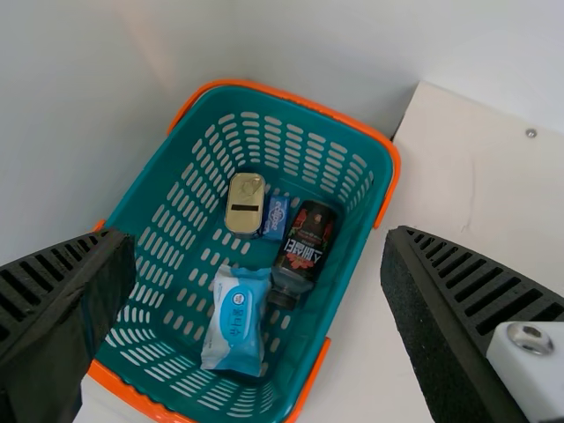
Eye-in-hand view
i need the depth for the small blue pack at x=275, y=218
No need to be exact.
56cm

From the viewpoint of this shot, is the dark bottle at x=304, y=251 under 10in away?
no

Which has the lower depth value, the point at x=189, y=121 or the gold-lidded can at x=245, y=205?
the point at x=189, y=121

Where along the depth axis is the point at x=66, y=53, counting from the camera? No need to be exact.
36cm

